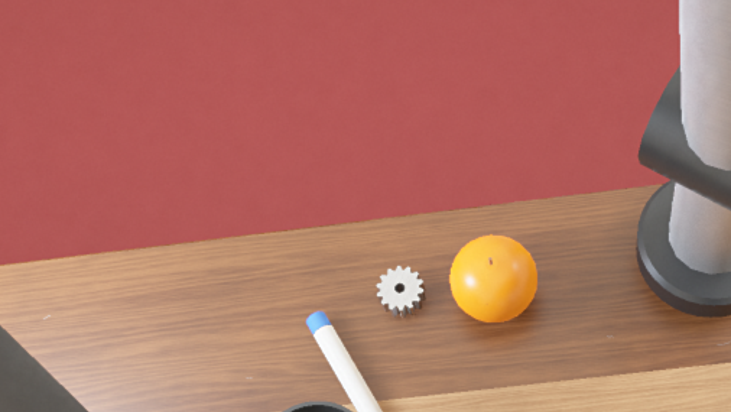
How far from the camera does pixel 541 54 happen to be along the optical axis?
181.9cm

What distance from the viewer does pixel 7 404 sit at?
0.647 meters

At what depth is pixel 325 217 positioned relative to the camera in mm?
1765

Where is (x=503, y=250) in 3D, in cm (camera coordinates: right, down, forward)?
(10.4, 3.4, 98.0)

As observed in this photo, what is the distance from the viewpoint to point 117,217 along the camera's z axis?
1.814m

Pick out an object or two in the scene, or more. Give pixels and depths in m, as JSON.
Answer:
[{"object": "marker", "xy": [353, 382], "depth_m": 0.999}, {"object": "gear", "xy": [398, 285], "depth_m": 1.031}]

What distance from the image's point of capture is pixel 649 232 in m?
0.994

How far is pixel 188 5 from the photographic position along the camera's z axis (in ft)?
6.381

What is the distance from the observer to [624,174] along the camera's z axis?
1.724 m

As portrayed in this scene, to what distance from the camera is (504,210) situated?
105.9cm
